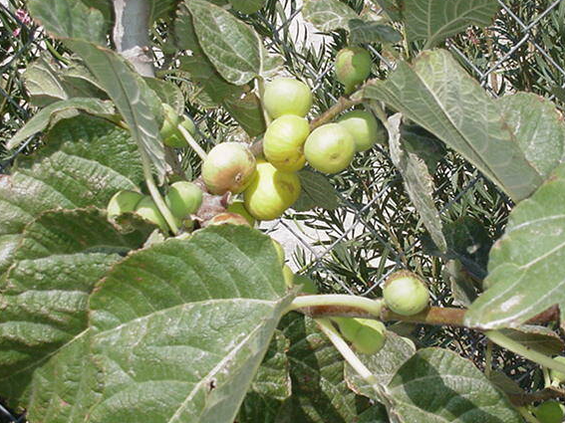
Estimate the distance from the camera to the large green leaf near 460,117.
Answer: about 24.1 inches
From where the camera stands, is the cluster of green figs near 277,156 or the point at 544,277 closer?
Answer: the point at 544,277
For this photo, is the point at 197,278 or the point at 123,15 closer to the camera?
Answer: the point at 197,278
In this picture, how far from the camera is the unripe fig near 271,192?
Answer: about 28.4 inches
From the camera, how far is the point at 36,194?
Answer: about 28.5 inches
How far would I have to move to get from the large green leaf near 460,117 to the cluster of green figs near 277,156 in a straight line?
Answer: about 5.2 inches
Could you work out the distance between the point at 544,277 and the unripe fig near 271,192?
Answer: about 8.1 inches
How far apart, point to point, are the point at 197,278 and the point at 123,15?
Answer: about 8.7 inches
